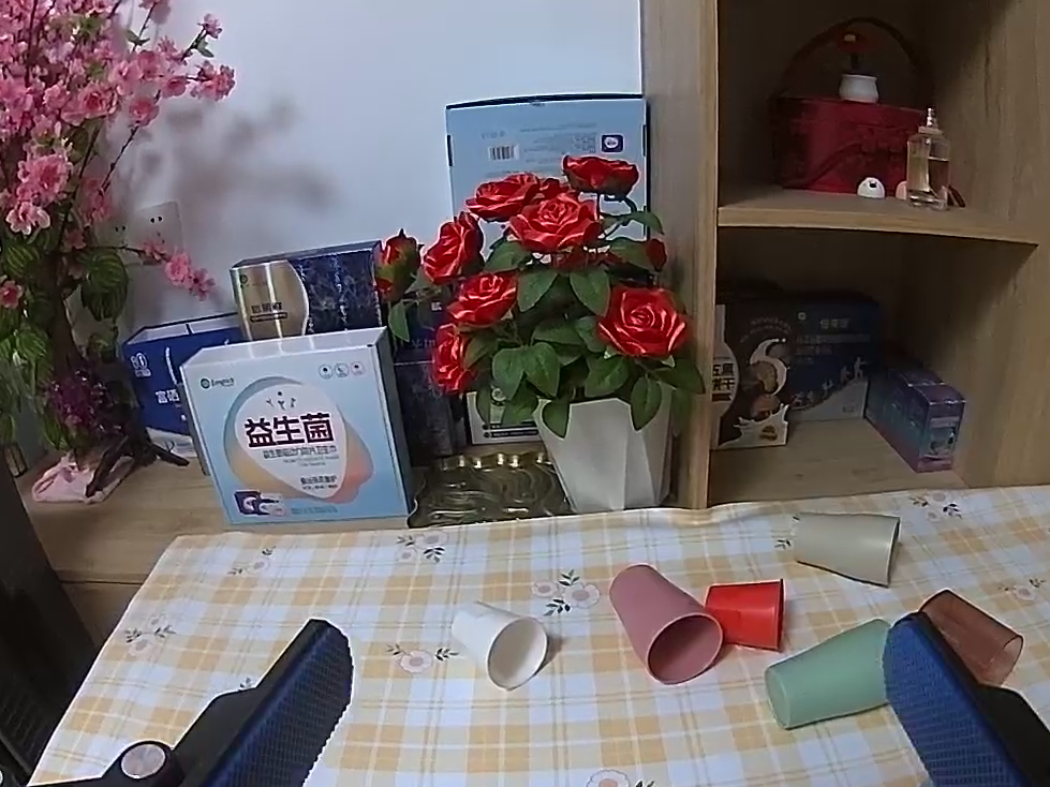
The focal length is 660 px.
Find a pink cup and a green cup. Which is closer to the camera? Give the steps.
Pink cup: pixel (656, 607), depth: about 53.0 cm
Green cup: pixel (834, 680), depth: about 46.1 cm
Depths: 46.1 < 53.0
Closer to the camera: green cup
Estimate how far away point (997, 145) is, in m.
0.680
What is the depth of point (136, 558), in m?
0.723
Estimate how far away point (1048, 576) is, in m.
0.619
